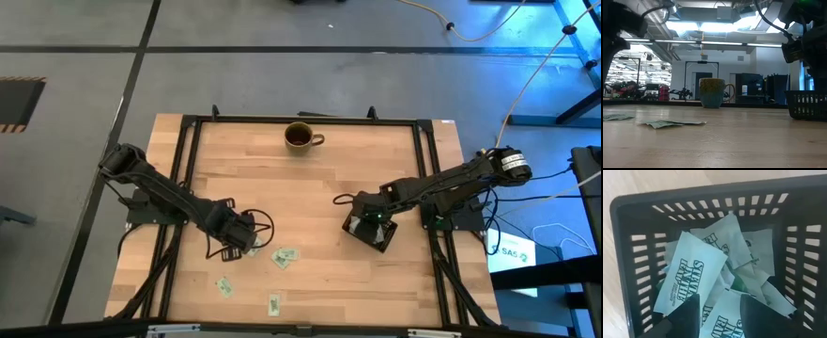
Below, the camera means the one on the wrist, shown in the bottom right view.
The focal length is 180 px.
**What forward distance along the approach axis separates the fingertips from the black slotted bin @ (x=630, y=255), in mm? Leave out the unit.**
11

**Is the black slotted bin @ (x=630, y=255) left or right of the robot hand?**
left

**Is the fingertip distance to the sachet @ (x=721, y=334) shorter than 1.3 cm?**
No.

